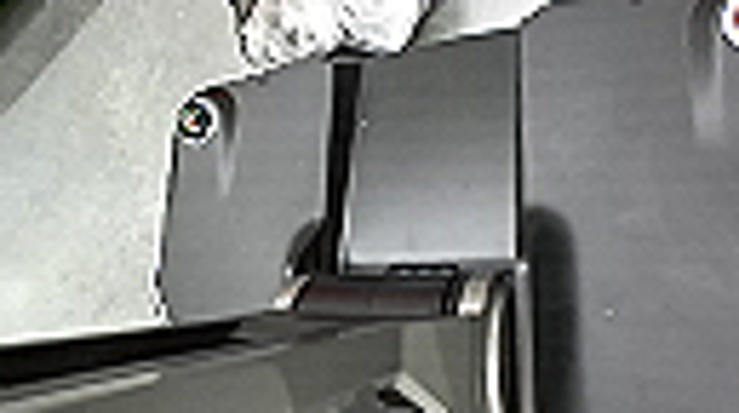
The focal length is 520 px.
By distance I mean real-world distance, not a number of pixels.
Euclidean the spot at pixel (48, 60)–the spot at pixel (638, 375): 139 centimeters
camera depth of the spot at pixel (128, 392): 15 centimeters
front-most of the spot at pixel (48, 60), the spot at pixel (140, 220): the spot at pixel (140, 220)
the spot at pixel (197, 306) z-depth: 57 centimeters
